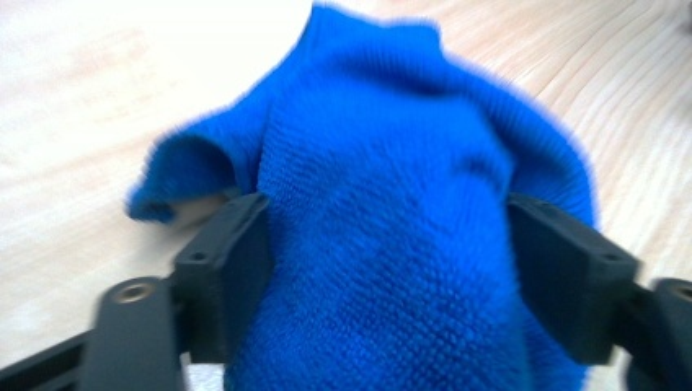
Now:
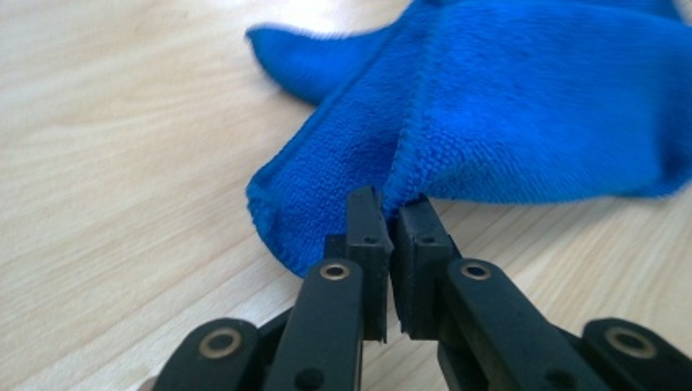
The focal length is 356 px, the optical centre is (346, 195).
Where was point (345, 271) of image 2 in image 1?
on the gripper
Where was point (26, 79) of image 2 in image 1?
out of view
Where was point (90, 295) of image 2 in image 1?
out of view
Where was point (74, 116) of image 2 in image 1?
out of view
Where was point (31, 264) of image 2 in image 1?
out of view
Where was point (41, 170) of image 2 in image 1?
out of view
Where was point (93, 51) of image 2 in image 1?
out of view
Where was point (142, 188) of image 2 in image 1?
out of view
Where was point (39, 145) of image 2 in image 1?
out of view
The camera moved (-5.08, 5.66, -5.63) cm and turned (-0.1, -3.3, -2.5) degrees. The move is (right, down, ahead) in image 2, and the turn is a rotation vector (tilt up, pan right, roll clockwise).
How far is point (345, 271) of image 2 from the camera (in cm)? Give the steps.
Match in image 1: it moves with the camera, so can't triangulate
Depth: about 7.0 cm
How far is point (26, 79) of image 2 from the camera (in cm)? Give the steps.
Match in image 1: out of view, so can't triangulate
Depth: about 17.9 cm
